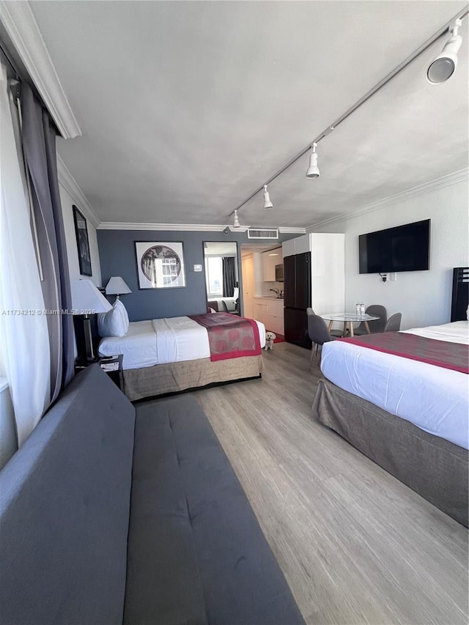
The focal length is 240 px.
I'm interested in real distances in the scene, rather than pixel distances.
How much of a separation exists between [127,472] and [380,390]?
1593mm

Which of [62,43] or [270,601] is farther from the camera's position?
[62,43]

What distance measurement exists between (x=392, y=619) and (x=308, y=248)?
432 cm

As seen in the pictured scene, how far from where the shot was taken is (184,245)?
483 centimetres

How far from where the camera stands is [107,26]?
107 centimetres

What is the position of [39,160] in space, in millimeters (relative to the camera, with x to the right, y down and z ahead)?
(-1021, -793, 1263)

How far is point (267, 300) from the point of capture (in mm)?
6301

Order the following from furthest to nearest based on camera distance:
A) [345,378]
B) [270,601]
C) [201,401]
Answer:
[201,401], [345,378], [270,601]

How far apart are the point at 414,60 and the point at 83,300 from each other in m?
2.57

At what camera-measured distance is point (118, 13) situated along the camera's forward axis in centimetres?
103

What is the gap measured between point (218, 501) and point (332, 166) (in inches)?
115

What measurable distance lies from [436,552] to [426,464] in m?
0.39

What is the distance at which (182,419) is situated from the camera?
5.35 ft

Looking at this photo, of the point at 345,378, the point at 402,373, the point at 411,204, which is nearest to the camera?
the point at 402,373

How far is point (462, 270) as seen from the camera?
2869 millimetres

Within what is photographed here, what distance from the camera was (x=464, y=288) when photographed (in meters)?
2.84

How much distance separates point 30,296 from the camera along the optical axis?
43.5 inches

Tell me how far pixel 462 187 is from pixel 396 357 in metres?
2.66

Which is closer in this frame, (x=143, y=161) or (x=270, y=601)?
(x=270, y=601)

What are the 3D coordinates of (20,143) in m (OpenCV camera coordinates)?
(-1.10, -0.87, 1.24)

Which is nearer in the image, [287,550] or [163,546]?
[163,546]

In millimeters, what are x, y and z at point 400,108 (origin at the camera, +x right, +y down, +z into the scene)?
(1142, -1407, 1662)

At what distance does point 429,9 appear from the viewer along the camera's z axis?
1.08m
